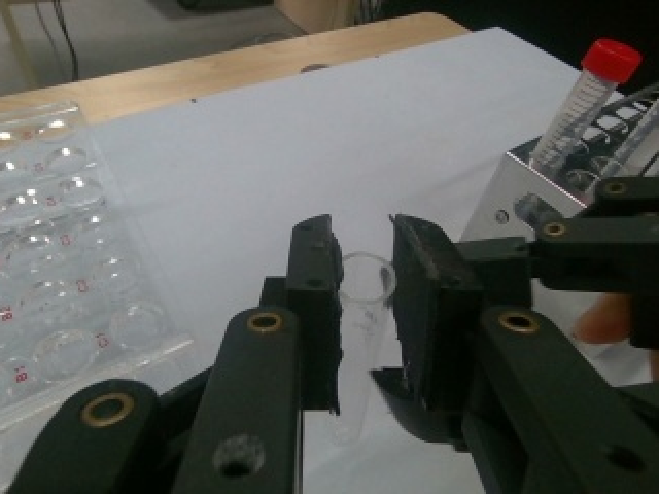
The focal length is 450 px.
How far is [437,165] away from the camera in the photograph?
349mm

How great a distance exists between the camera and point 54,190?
7.26 inches

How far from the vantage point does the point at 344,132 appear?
1.182 ft

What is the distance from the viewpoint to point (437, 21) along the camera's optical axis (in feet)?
1.929

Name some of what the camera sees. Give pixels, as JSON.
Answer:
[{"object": "clear uncapped tube", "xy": [367, 285]}]

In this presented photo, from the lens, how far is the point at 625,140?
0.247m

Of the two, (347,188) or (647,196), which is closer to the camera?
(647,196)

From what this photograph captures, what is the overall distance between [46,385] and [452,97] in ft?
1.297

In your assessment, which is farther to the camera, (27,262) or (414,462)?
(414,462)

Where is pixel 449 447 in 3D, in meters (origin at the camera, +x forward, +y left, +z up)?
(0.206, -0.055, -0.092)

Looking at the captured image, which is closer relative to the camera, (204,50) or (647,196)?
(647,196)

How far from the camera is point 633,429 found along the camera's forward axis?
0.051 m

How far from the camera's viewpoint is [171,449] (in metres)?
0.063

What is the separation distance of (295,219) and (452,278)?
0.707ft

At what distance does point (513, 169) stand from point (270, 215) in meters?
0.146

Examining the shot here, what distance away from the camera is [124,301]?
155 millimetres

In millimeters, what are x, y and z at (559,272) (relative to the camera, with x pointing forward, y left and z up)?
(113, -58, -6)
